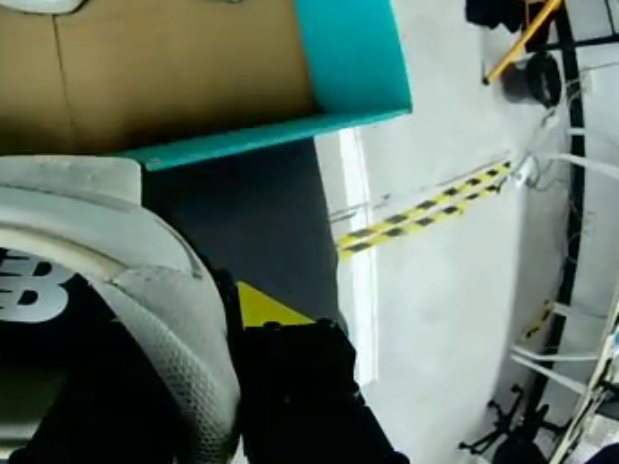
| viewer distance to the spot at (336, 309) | 500 mm |
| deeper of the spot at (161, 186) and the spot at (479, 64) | the spot at (479, 64) |
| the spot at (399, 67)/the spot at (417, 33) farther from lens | the spot at (417, 33) |
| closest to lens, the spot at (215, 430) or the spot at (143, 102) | the spot at (215, 430) |
